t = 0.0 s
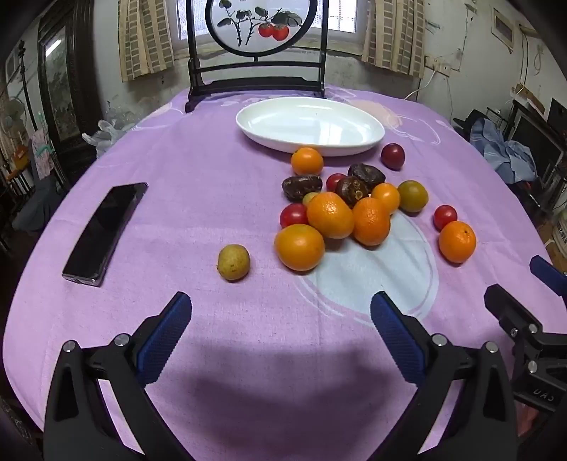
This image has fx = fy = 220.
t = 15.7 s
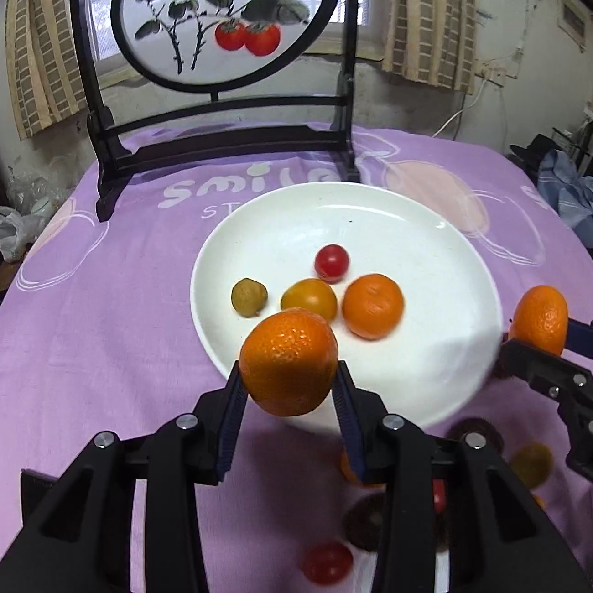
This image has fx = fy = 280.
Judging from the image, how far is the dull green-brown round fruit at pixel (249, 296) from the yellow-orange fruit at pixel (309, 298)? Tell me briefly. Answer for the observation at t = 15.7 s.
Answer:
They're about 1.8 in apart.
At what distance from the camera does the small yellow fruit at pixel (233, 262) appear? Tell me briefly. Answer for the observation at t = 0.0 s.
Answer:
I'd estimate 6.4 in.
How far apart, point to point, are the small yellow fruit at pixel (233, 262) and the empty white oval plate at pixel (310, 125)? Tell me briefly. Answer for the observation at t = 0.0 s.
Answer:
Estimated: 12.4 in.
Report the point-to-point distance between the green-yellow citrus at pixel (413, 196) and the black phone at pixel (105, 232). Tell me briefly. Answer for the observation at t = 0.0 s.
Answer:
I get 14.1 in.
